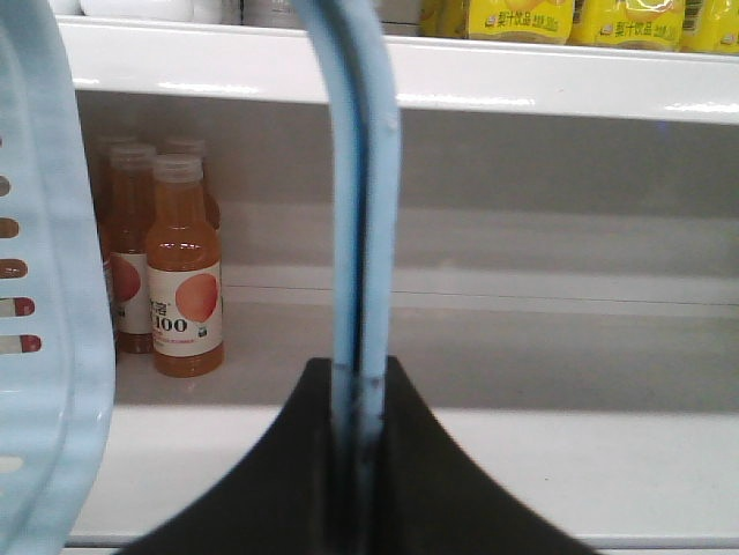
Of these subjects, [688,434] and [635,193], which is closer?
[688,434]

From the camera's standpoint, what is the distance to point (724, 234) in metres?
0.667

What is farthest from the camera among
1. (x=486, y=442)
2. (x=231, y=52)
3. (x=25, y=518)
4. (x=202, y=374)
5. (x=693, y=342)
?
(x=693, y=342)

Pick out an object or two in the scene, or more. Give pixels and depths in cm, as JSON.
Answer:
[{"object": "light blue basket handle", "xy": [359, 208], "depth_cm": 8.9}]

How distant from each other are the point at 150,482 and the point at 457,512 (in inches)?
15.01

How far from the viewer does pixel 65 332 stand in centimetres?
23.9

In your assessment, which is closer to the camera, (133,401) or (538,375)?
(133,401)

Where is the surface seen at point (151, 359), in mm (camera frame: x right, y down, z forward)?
(-190, 97, 528)

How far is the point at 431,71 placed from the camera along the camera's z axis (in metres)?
0.270

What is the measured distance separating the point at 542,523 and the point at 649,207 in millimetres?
668

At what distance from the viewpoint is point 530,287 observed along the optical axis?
68.3 centimetres

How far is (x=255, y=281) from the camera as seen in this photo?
640 mm

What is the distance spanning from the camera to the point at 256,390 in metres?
0.492

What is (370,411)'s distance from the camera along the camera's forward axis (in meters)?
0.094

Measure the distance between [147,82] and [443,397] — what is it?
366 mm

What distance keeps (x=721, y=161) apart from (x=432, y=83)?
514mm

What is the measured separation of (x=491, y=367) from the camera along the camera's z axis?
0.548 m

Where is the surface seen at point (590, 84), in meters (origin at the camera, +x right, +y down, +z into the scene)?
(0.112, -0.081, 0.274)
